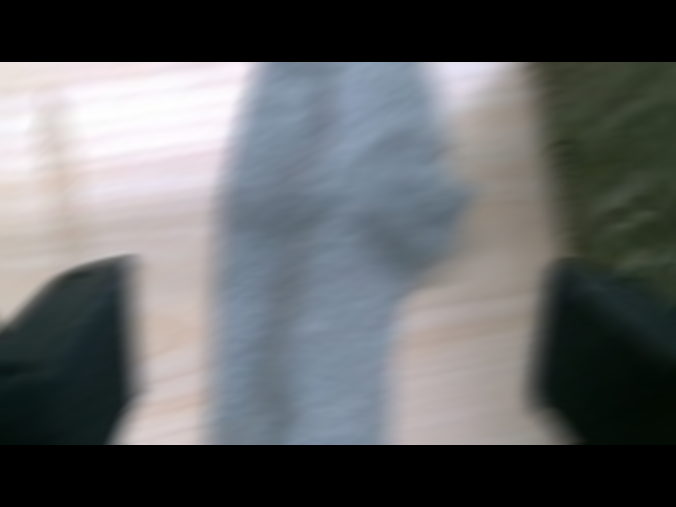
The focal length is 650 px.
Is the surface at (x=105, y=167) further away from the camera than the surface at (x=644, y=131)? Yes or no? yes
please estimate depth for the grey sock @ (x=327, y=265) 18.3 cm
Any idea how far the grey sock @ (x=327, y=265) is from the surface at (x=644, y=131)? 8.6 cm
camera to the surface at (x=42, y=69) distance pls 19.7 cm
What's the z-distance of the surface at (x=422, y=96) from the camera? 20.5 cm
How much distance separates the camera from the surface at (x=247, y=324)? 19.0 cm
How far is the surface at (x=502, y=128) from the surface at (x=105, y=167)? 12.5 cm
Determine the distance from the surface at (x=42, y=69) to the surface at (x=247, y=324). 10.1 cm
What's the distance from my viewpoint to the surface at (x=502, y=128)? 21.2 cm
